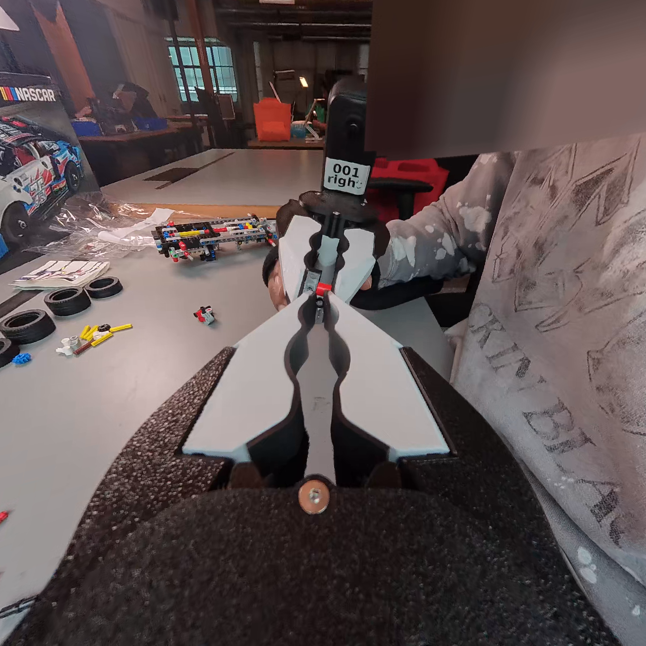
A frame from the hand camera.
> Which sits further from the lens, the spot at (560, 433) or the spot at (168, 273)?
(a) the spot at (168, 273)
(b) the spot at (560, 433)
(a) the spot at (168, 273)
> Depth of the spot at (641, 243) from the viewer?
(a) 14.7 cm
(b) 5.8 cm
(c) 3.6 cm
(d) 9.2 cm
(a) 14.7 cm
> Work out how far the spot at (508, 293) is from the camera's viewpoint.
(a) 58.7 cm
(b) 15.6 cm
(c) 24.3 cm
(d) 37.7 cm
(c) 24.3 cm
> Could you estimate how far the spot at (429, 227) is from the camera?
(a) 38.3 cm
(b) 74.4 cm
(a) 38.3 cm
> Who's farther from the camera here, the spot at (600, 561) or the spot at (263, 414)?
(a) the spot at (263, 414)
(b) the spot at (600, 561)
(b) the spot at (600, 561)
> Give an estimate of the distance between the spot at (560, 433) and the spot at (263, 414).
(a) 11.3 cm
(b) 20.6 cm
(b) 20.6 cm
